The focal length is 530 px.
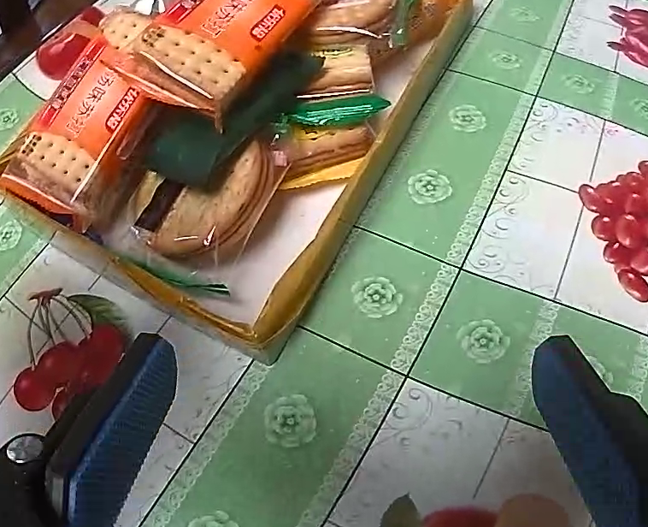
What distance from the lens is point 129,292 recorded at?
23.6 centimetres

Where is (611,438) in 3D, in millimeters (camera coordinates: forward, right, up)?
(76, 47, -31)

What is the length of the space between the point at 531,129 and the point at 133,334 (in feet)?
0.76

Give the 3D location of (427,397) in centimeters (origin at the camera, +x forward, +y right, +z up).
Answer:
(19.9, 4.0, -5.3)

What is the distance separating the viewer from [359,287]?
0.747 feet

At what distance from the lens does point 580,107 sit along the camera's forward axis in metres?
0.28

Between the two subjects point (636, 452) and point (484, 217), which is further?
point (484, 217)

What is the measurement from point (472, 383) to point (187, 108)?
0.16 metres

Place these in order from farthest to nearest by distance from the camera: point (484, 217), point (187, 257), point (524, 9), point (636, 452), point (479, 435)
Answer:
point (524, 9) > point (484, 217) > point (187, 257) > point (479, 435) > point (636, 452)

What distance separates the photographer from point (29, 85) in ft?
1.09

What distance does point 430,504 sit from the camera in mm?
176

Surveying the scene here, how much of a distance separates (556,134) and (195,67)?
0.633ft

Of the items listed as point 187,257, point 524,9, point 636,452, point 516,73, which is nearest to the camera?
point 636,452

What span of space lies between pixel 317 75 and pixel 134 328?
0.15 m

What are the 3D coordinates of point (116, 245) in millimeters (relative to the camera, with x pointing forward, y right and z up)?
(239, -99, 6)

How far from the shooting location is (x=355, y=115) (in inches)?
9.57

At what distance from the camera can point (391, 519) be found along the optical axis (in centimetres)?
17.5

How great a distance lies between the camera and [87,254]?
0.22m

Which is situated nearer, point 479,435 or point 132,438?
point 132,438

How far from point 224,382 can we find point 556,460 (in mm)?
134

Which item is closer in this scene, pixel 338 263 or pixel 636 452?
pixel 636 452

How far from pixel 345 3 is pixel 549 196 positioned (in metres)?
0.15

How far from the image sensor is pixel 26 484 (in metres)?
0.07
